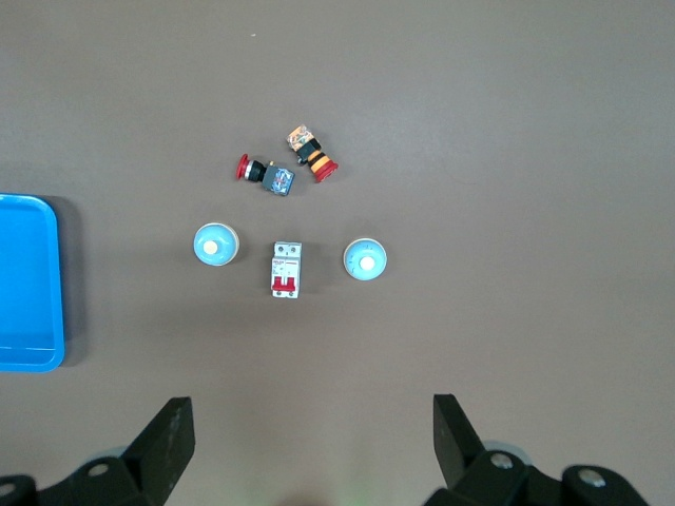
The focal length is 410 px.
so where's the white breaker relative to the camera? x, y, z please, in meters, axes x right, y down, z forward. -0.074, -0.003, 0.574
